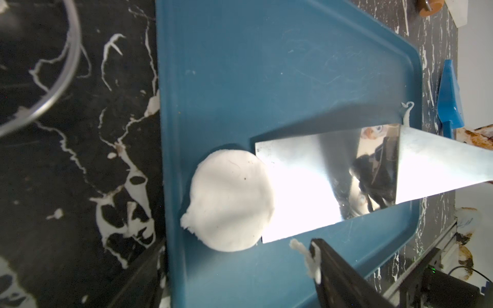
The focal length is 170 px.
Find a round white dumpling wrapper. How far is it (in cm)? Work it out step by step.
Pixel: (230, 211)
Endpoints: (190, 189), (273, 212)
Apparent size = √((273 - 190)² + (212 - 189)²) = 86 px
True size ≈ 5.8 cm
Depth = focal length × true size / apparent size = 170 × 5.8 / 86 = 11.5 cm
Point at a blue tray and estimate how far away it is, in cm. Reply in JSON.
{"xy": [269, 68], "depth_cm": 12.8}
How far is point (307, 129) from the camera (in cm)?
14.8
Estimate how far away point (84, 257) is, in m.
0.082
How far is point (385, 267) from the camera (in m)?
0.250
